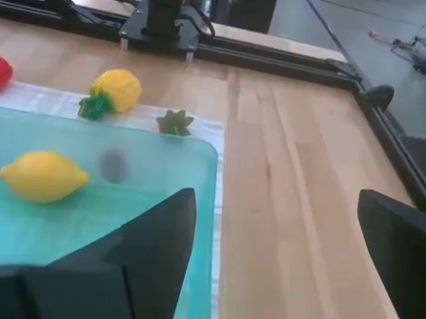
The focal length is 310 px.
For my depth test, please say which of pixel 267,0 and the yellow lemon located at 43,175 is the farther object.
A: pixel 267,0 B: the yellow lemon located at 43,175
A
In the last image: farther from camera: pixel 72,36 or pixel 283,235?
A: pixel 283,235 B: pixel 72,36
B
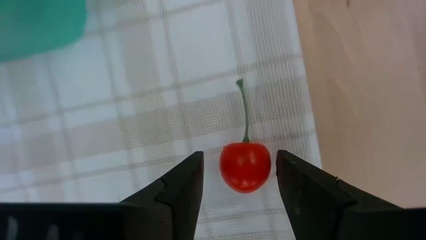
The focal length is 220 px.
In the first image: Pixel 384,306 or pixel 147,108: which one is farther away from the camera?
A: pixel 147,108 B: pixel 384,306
A
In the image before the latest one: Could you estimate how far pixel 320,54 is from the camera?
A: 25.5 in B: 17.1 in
A
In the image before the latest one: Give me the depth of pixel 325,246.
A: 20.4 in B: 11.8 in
B
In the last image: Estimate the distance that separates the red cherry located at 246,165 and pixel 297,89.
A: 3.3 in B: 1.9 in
B
